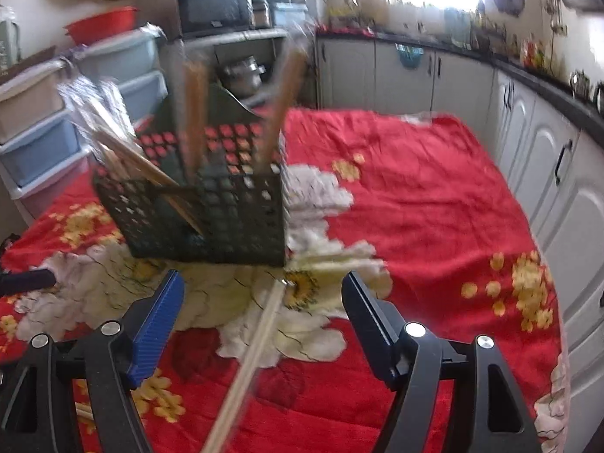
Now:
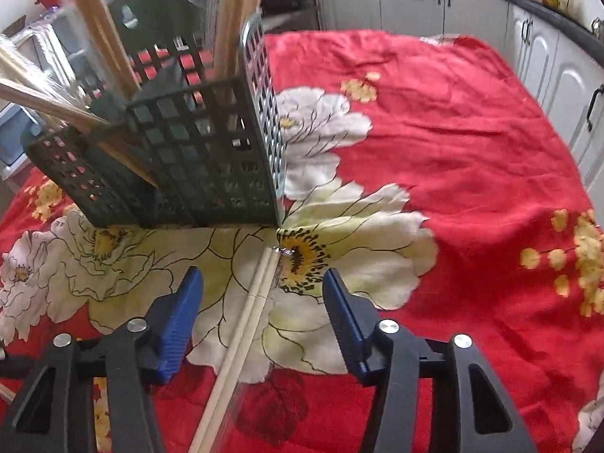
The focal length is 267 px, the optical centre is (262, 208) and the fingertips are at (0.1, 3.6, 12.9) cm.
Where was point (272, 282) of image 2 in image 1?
[280, 302]
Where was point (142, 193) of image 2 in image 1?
[183, 236]
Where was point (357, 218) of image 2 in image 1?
[339, 263]
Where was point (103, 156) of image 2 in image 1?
[166, 206]
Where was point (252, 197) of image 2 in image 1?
[269, 246]
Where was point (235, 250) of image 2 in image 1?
[253, 281]
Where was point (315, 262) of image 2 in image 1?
[309, 291]
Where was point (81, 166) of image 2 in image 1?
[142, 210]
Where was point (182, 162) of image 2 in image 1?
[227, 218]
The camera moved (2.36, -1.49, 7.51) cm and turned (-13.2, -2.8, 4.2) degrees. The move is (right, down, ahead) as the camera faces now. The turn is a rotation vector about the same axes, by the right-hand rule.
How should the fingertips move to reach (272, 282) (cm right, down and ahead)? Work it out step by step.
In image 1: (280, 302)
Lens distortion: too large to triangulate
Depth by eye ≈ 14.6 cm
Right of the camera ≈ 0.6 cm
Down from the camera ≈ 4.2 cm
Offset = (right, down, depth) − fingertips = (0.6, 4.2, 14.6) − (0.1, 3.6, 12.9) = (0.5, 0.6, 1.7) cm
Between the fingers? maybe
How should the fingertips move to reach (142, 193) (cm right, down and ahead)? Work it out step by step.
In image 1: (183, 236)
Lens distortion: too large to triangulate
Depth by eye ≈ 16.9 cm
Right of the camera ≈ -8.2 cm
Down from the camera ≈ -1.0 cm
Offset = (right, down, depth) − fingertips = (-8.2, -1.0, 16.9) − (0.1, 3.6, 12.9) = (-8.3, -4.6, 4.0) cm
Between the fingers? no
